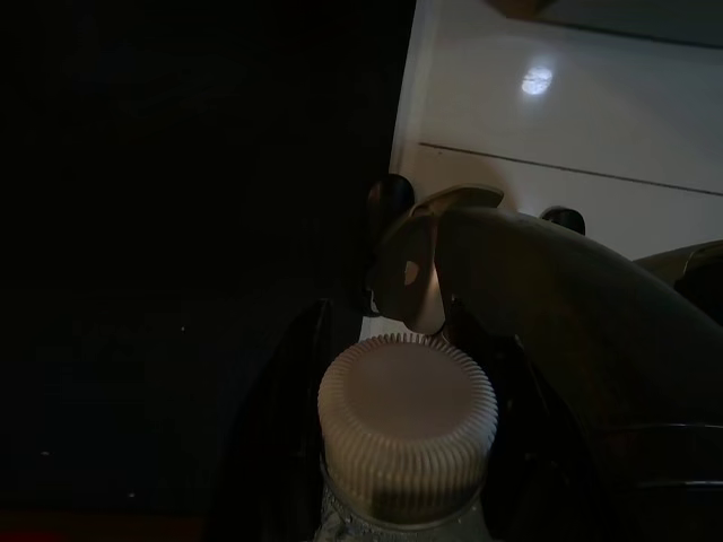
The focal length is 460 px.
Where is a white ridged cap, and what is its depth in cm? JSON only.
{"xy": [408, 405], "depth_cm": 6.9}
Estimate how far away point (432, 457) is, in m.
0.065
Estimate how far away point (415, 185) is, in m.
0.597
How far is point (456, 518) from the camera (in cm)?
7.8
